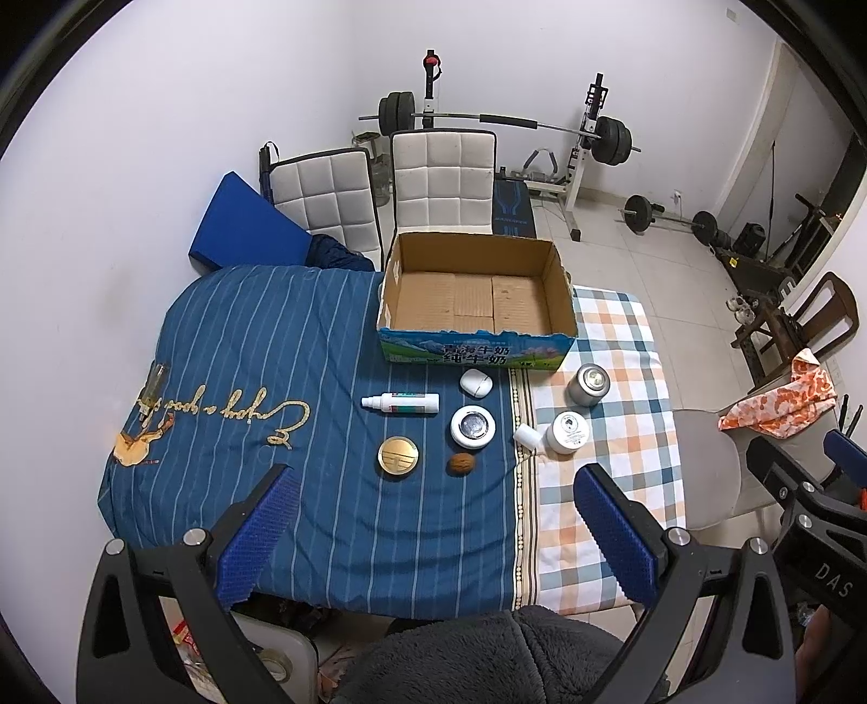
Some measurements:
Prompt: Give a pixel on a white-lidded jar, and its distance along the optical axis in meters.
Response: <567, 432>, 0.523 metres

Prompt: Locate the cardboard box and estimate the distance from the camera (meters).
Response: <477, 301>, 0.700 metres

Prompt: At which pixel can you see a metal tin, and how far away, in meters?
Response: <588, 383>, 0.557 metres

